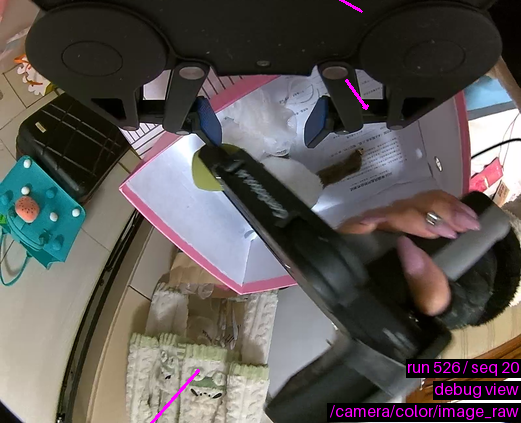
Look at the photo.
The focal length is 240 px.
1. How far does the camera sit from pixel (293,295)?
1406 millimeters.
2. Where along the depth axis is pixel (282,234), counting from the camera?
86 millimeters.
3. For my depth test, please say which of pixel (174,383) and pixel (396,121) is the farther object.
Pixel (174,383).
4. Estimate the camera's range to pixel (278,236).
86 millimeters.
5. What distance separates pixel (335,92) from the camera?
70 millimeters.
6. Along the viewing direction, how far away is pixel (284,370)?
1059 millimeters.
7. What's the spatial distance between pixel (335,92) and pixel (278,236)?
54 millimeters.
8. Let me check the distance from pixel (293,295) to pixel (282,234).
1455 millimeters.
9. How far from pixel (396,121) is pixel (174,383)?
909 millimeters.
